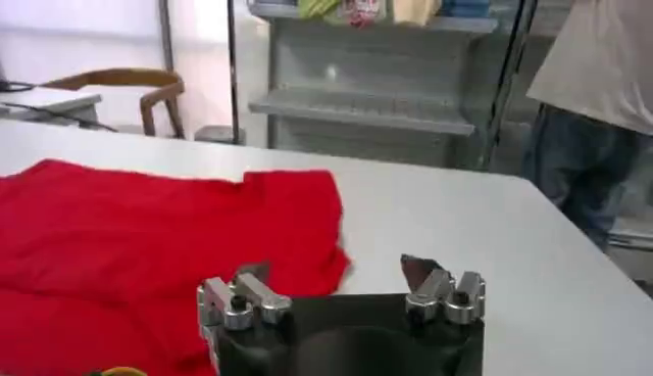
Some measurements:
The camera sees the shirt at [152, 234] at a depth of 39 cm.
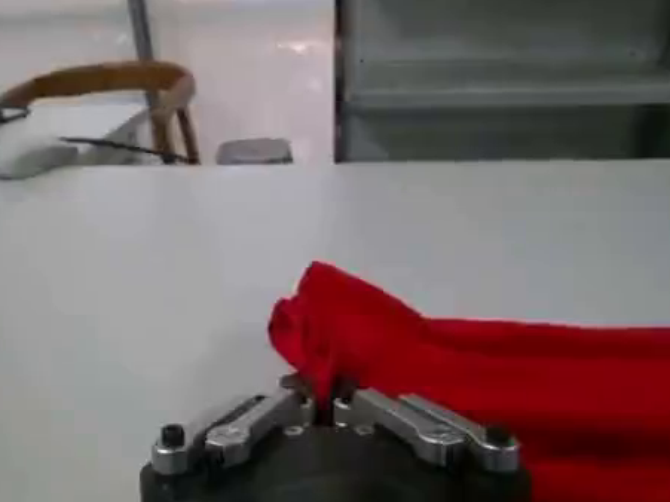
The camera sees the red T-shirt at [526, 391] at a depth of 24 cm.
